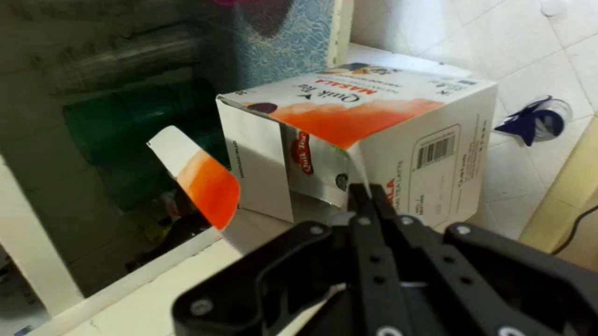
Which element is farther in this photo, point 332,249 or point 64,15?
point 64,15

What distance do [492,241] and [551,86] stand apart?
55.5cm

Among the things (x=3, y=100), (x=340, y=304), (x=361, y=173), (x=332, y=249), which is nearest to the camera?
(x=340, y=304)

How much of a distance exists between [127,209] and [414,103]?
1.280ft

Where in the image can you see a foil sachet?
(312, 172)

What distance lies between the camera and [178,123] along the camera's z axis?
51.5 cm

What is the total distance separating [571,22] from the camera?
487 mm

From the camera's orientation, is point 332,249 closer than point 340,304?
No

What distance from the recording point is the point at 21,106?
43.8cm

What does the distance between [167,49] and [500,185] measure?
623mm

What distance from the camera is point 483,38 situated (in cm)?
57.5

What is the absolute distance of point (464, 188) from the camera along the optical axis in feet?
0.735

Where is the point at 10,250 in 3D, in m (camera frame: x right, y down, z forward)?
(-0.184, 0.051, 0.217)

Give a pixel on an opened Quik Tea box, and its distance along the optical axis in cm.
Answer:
(420, 140), 18.1 cm

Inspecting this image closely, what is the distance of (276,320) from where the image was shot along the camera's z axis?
10.3 cm

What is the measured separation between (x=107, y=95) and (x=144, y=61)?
0.069 m

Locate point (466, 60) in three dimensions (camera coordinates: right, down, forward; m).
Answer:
(0.293, -0.194, 0.609)

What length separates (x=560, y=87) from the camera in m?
0.527

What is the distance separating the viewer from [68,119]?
1.522ft
